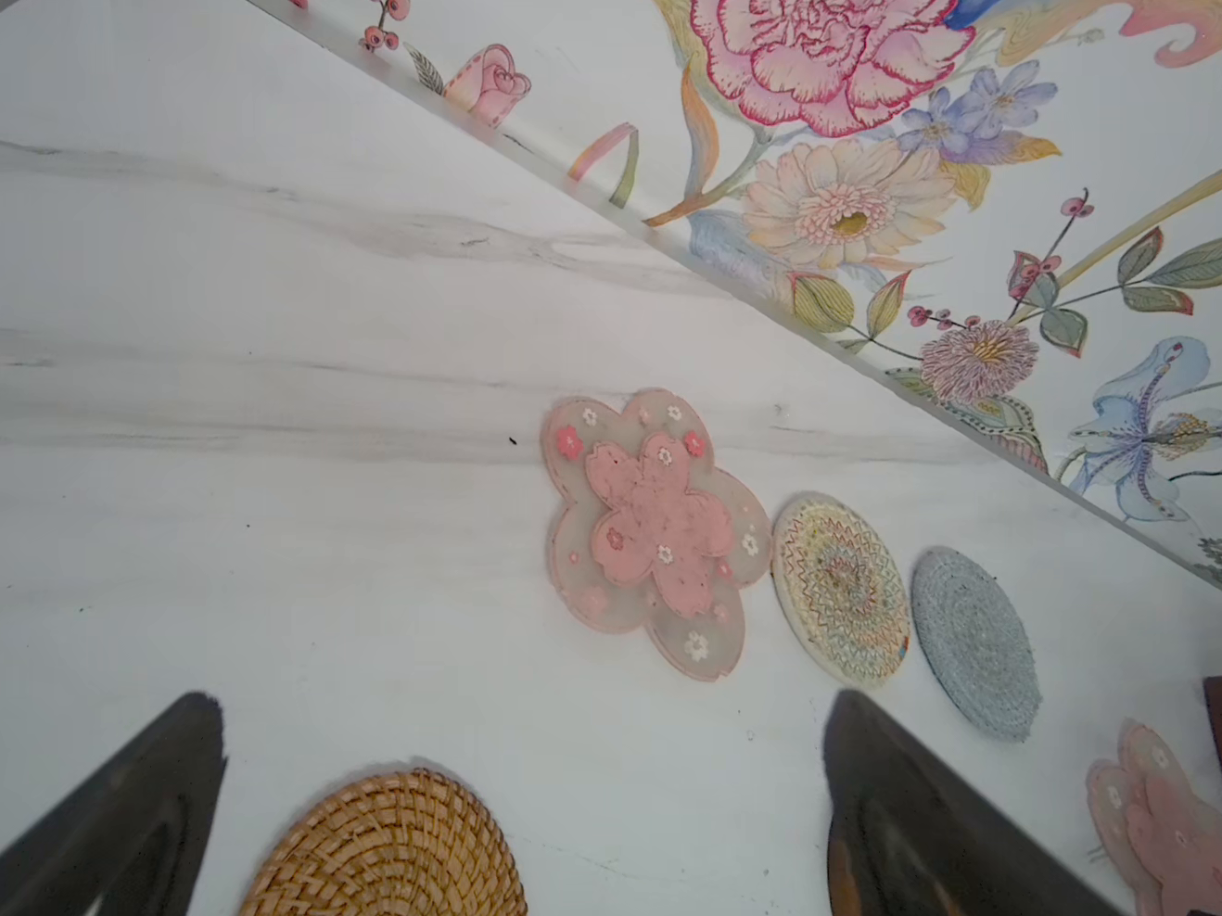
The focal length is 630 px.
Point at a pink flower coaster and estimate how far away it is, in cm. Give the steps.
Pixel: (659, 536)
Endpoints: (649, 390), (666, 658)
Apparent size = sqrt((666 - 649)^2 + (658 - 390)^2) = 269 px
Actual size ≈ 14.5 cm
Depth = focal length * actual size / apparent size = 630 * 14.5 / 269 = 34.0 cm
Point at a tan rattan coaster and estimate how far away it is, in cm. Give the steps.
Pixel: (394, 868)
Endpoints: (268, 858), (513, 858)
Apparent size = 513 - 268 = 245 px
Actual size ≈ 9.0 cm
Depth = focal length * actual size / apparent size = 630 * 9.0 / 245 = 23.1 cm
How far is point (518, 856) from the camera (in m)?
0.249
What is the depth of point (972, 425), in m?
0.570
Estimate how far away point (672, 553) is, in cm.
34.3
